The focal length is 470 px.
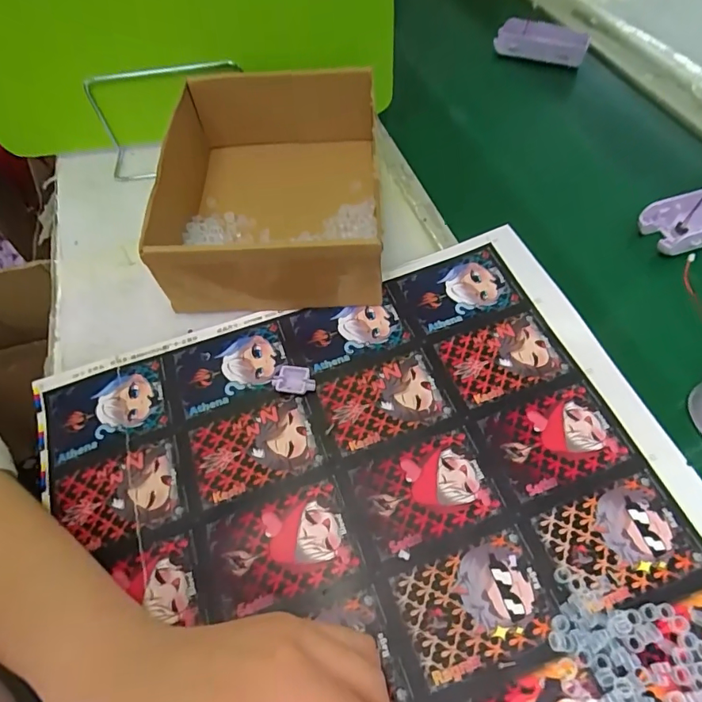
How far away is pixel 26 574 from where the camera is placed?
22.9cm

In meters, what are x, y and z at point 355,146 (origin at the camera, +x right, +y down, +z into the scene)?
(0.005, -0.214, 0.495)

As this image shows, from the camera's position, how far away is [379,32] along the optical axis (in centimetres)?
52.8

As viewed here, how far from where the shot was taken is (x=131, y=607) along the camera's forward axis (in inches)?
9.13

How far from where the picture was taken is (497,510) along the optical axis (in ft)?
0.95

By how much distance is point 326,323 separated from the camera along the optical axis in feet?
1.22

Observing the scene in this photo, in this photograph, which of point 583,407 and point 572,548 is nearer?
point 572,548

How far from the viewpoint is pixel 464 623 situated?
0.850 feet

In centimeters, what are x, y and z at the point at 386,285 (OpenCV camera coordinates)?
(2.9, -5.4, 38.8)

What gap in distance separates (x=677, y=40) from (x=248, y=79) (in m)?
0.67

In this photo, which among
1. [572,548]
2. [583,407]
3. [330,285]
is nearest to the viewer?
[572,548]

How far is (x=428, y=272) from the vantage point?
0.39m

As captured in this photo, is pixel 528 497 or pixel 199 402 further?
pixel 199 402

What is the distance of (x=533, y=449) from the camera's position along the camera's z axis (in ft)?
1.00

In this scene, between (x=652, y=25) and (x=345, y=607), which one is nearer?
(x=345, y=607)

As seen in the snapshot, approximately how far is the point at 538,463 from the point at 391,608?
12.6 cm

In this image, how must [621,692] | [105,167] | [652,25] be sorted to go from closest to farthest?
[621,692] < [105,167] < [652,25]

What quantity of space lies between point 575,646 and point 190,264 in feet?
1.08

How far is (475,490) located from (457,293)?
0.512 feet

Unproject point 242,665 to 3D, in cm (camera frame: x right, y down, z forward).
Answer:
(-4.3, 12.3, 18.5)

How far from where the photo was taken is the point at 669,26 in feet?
2.24

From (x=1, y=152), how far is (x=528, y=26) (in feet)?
3.47

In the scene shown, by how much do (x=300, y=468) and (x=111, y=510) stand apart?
0.12 metres
